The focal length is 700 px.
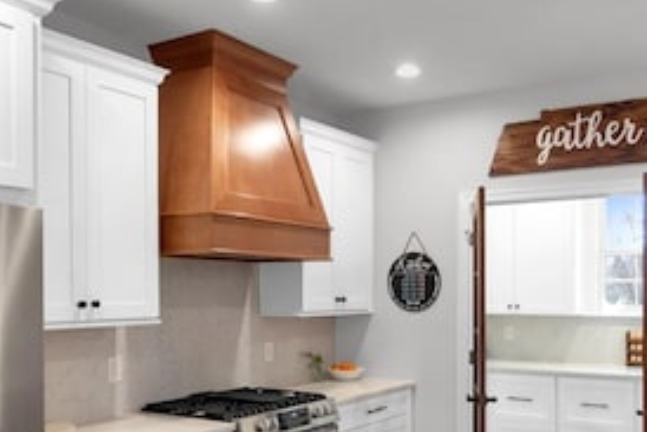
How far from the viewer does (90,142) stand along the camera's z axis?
301cm

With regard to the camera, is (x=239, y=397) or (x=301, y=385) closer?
(x=239, y=397)

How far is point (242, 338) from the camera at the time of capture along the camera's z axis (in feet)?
13.3

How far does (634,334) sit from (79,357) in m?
4.17

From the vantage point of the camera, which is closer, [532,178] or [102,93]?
[102,93]

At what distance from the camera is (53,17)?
132 inches

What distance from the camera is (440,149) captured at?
14.9ft

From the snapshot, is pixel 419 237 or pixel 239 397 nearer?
pixel 239 397

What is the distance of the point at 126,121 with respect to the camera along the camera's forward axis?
317 centimetres

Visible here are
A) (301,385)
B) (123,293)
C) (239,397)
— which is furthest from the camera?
(301,385)

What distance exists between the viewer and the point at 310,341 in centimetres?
459

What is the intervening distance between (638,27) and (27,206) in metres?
2.74

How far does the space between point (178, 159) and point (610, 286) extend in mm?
3791

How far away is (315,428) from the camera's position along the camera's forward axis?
3.47 meters

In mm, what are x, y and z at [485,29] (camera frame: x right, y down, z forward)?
(780, -865, 3426)

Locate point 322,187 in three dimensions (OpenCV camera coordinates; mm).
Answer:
(6, -149, 4314)

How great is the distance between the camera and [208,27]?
350 cm

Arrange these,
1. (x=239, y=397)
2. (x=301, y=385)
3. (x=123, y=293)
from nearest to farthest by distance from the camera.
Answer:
(x=123, y=293) → (x=239, y=397) → (x=301, y=385)

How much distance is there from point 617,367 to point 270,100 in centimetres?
351

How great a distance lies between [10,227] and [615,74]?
3207 mm

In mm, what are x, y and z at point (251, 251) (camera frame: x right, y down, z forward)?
(-336, 187, 3417)

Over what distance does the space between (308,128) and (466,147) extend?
1.01 m

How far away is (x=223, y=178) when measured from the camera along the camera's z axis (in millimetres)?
3332
